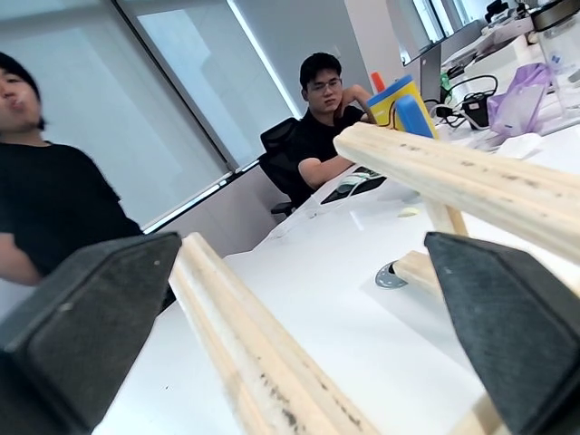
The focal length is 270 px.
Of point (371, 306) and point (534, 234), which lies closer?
point (534, 234)

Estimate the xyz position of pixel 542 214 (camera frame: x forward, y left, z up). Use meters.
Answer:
(0.095, -0.086, 0.006)

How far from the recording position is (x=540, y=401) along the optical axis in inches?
2.08

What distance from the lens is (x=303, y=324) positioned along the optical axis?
1.254 ft

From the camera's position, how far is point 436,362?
8.93 inches

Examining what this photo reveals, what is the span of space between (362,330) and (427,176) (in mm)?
205

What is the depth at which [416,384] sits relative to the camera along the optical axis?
220 millimetres

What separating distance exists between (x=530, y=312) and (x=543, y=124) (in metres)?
0.608

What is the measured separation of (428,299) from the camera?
0.290 meters

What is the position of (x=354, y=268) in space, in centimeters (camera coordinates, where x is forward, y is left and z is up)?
(43.5, -9.7, -5.9)

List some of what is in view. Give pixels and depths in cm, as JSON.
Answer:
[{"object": "slat", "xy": [254, 362], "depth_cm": 8.6}]

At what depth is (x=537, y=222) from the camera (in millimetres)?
95

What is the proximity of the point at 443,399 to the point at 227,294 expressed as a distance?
18.5 cm

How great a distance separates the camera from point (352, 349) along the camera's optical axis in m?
0.290

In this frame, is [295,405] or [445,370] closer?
[295,405]

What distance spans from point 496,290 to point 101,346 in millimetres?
90

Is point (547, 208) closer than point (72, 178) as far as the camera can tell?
Yes

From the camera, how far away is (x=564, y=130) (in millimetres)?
434
